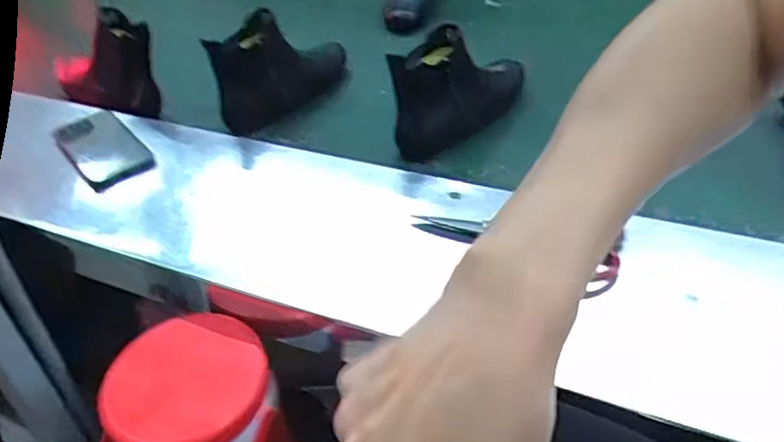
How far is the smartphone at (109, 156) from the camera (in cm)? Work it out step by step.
Opposite edges: (52, 134), (154, 164)
True size parallel to the image plane ≈ 13.4 cm
Size in pixels = sqrt((154 - 52)^2 + (164 - 134)^2) = 106 px
Focal length ≈ 620 px
Depth = focal length * true size / size in pixels = 620 * 13.4 / 106 = 78.4 cm
